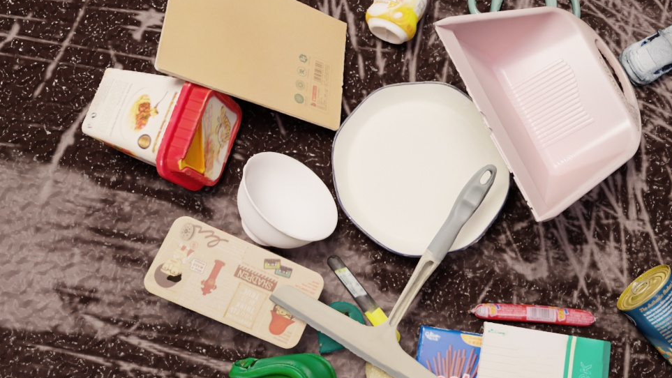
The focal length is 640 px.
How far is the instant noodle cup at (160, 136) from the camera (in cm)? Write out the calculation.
Endpoints: (93, 97), (229, 154)
True size: about 15.9 cm
Size in the image = sqrt((229 - 93)^2 + (154 - 97)^2) = 147 px
Depth = focal length * true size / size in the image = 640 * 15.9 / 147 = 69.2 cm
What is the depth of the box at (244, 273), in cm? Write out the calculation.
Endpoints: (153, 259), (305, 324)
True size: about 17.8 cm
Size in the image = sqrt((305 - 153)^2 + (324 - 259)^2) = 165 px
Depth = focal length * true size / size in the image = 640 * 17.8 / 165 = 69.0 cm
